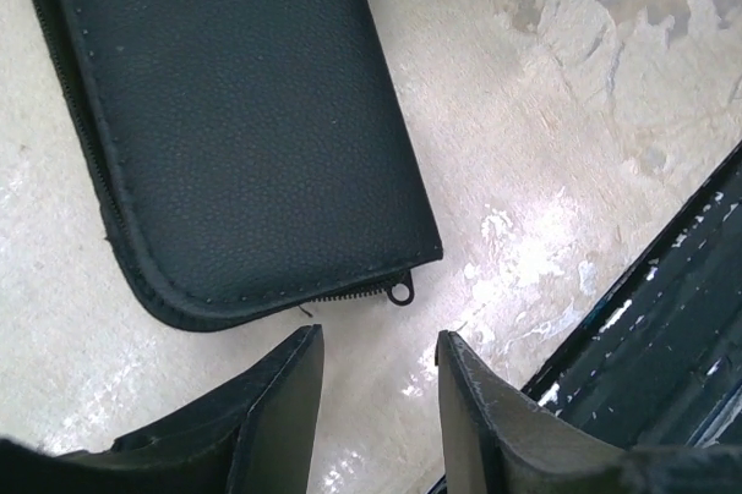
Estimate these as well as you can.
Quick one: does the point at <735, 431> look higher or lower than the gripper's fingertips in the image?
The point at <735, 431> is lower in the image.
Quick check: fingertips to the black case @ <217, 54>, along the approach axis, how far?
6.8 cm along the approach axis.
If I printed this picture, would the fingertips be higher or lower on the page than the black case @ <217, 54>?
The fingertips are lower in the picture.
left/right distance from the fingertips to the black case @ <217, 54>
Approximately 4.9 cm to the left.
